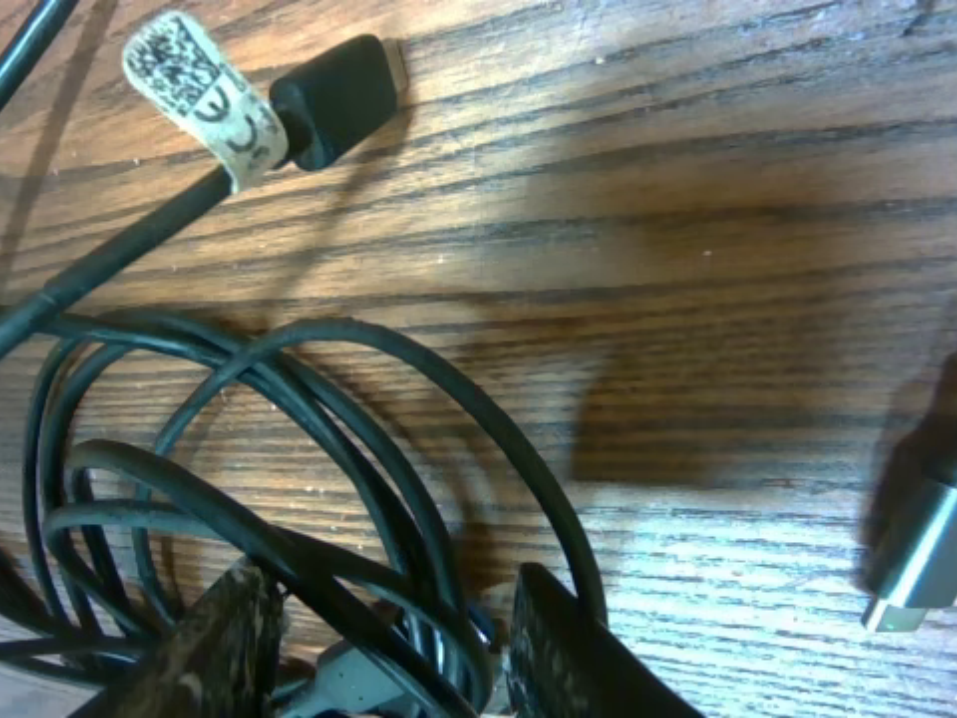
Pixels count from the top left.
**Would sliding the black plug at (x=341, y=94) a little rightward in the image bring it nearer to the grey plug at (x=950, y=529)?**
yes

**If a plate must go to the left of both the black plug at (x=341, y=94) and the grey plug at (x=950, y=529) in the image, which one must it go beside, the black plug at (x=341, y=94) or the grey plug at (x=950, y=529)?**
the black plug

